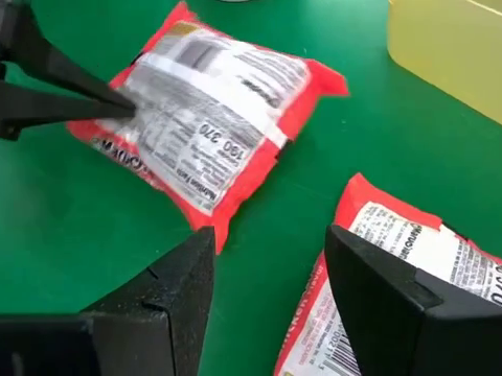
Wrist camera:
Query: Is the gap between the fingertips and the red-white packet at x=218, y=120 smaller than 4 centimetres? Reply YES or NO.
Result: NO
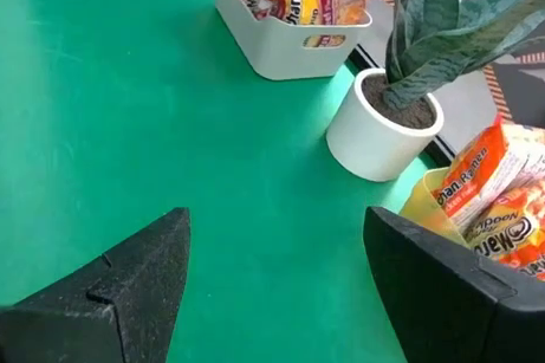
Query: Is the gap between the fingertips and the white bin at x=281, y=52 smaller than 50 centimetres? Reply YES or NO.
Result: YES
